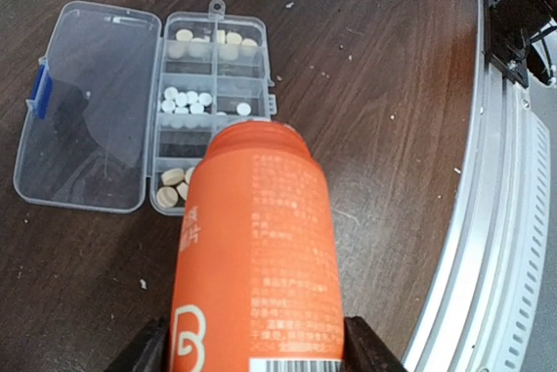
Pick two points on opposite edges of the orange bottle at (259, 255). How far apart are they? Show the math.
True size: about 4.6 cm
Edge pixels: (179, 255), (336, 255)
Apparent size = 336 - 179 = 157 px
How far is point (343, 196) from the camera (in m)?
0.191
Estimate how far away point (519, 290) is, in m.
0.193
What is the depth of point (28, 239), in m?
0.145
